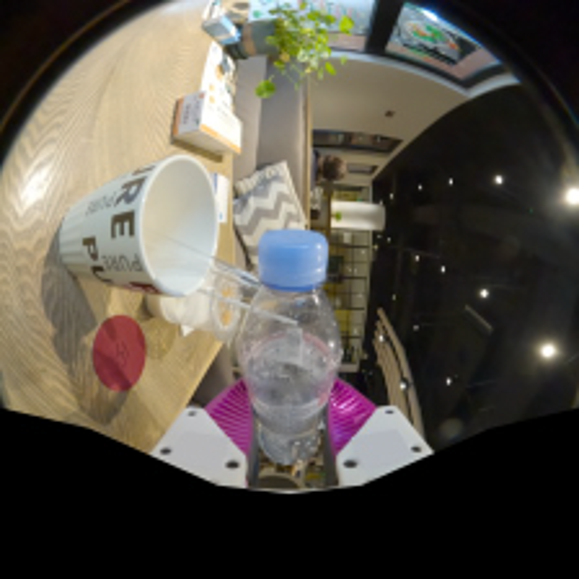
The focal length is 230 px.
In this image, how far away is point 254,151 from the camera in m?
1.12

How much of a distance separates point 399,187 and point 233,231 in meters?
4.52

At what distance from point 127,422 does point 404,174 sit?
204.20 inches

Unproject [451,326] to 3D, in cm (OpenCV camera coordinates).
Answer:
(244.0, 59.0, 276.2)

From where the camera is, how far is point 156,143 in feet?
0.68

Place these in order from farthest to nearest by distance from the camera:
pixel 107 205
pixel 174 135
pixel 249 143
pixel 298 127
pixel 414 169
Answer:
pixel 414 169
pixel 298 127
pixel 249 143
pixel 174 135
pixel 107 205

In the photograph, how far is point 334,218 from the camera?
4.83 meters

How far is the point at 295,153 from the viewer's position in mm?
1214

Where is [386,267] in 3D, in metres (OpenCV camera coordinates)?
(2.519, -0.548, 5.583)

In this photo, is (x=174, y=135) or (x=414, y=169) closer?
(x=174, y=135)

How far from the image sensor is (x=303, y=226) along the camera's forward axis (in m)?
1.33

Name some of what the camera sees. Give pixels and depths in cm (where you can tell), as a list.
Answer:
- red disc [120, 355]: 19.1 cm
- clear water bottle [288, 350]
- table [78, 130]
- white paper cup [148, 228]: 14.7 cm

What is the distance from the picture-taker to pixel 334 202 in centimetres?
474.5

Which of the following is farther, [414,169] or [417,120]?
[414,169]

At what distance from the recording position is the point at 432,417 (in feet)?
8.49

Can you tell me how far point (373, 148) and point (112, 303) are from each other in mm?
4816

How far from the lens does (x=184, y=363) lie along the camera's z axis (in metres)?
0.34

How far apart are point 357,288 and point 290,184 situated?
542.4cm
